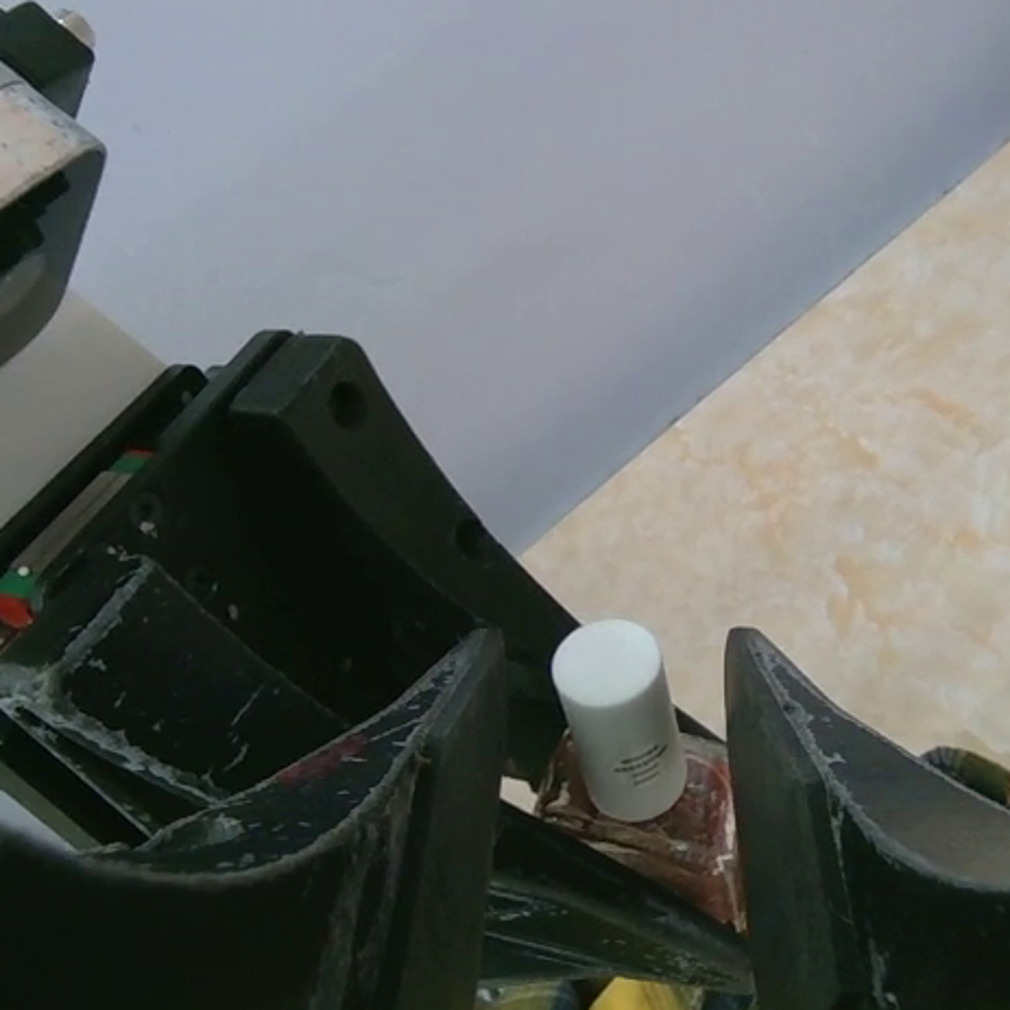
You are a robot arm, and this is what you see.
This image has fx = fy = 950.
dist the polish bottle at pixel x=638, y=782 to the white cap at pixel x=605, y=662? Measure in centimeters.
2.2 centimetres
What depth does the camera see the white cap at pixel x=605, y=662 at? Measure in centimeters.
13.0 centimetres
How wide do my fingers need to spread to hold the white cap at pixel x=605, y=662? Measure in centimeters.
1.5 centimetres
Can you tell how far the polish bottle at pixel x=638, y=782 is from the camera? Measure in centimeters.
13.9 centimetres
